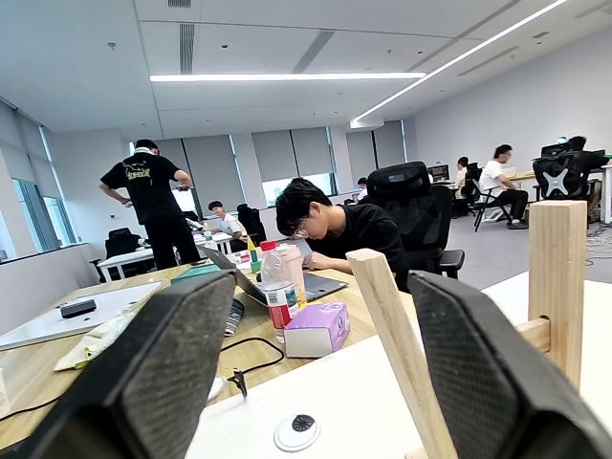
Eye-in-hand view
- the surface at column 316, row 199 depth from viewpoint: 1.041 m
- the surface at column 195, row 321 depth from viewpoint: 0.073 m
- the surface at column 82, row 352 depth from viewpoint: 0.613 m
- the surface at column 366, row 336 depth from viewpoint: 0.526 m
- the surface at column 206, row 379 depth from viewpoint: 0.078 m
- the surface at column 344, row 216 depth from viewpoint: 1.130 m
